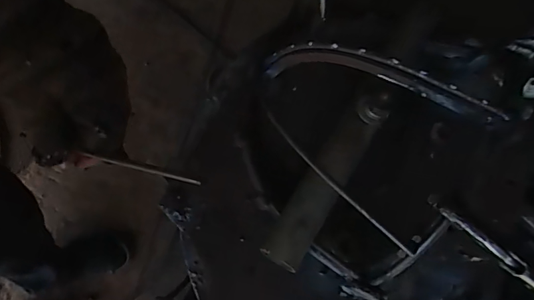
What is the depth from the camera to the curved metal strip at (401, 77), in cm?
34.3
